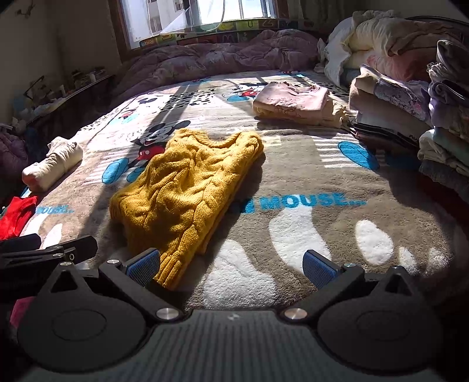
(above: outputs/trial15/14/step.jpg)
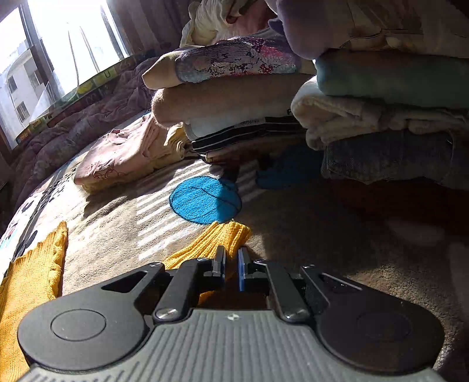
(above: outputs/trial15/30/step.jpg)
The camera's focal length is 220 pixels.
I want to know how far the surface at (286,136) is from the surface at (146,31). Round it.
164 cm
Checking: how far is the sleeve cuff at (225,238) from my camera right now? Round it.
15 cm
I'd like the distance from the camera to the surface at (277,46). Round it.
19 cm
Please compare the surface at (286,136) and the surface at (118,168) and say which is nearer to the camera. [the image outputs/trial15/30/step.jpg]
the surface at (286,136)
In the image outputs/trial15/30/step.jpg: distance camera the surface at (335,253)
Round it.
15 cm
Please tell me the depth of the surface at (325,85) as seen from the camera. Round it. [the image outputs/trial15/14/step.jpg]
89 cm
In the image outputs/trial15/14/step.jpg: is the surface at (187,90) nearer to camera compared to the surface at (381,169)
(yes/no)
no
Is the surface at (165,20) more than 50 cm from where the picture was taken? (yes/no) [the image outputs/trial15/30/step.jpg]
yes
